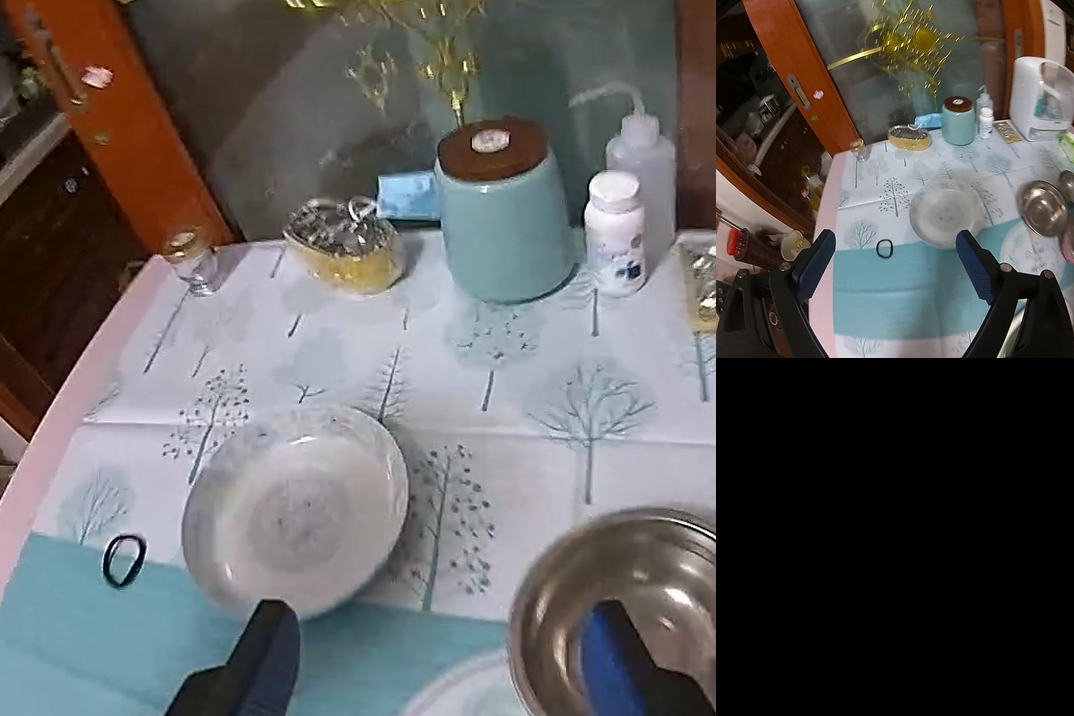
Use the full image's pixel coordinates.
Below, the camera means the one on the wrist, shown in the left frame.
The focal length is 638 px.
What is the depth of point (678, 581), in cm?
35.2
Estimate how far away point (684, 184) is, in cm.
55.9
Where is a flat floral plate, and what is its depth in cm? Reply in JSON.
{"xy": [298, 511], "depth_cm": 46.1}
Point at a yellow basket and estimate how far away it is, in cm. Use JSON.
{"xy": [347, 246], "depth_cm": 56.6}
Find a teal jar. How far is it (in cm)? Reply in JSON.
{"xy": [507, 219], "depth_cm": 47.0}
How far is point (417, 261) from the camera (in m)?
0.599
